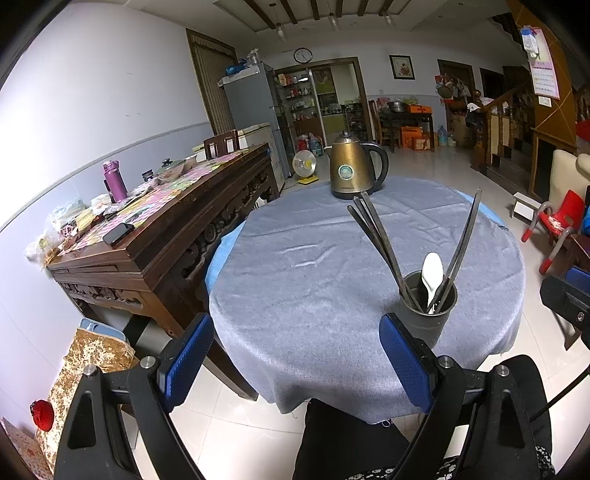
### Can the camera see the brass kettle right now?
Yes.

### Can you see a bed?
No.

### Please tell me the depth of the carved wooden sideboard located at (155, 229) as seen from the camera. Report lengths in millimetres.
406mm.

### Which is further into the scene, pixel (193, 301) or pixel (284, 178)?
Pixel (284, 178).

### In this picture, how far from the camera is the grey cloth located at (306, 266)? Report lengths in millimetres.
497mm.

